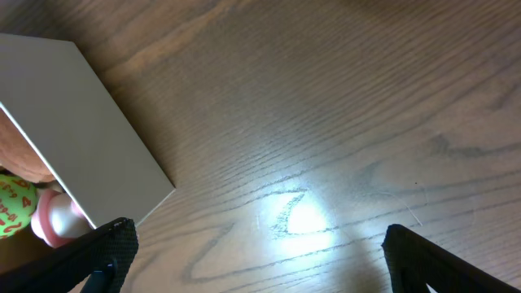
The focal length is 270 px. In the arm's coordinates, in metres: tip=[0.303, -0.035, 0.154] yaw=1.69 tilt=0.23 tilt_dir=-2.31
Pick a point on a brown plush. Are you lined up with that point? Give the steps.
Brown plush: pixel (20, 161)
Where the gripper would land: (286, 138)
Gap right in the picture ≈ -0.215 m
Gap up in the picture ≈ -0.011 m
Picture right, in the arm's axes = (cos(yaw), sin(yaw)) = (cos(1.69), sin(1.69)) = (-0.119, 0.993)
Picture up, in the arm's axes = (-sin(yaw), cos(yaw)) = (-0.993, -0.119)
Move = gap right × picture right + gap up × picture up = -0.215 × (-0.119, 0.993) + (-0.011) × (-0.993, -0.119) = (0.037, -0.212) m
Goal = tip + move = (0.303, -0.035) + (0.037, -0.212) = (0.340, -0.247) m
Length of the move = √(0.037² + (-0.212)²) = 0.215 m
Lined up (within 0.02 m)? 0.215 ≥ 0.02, so no
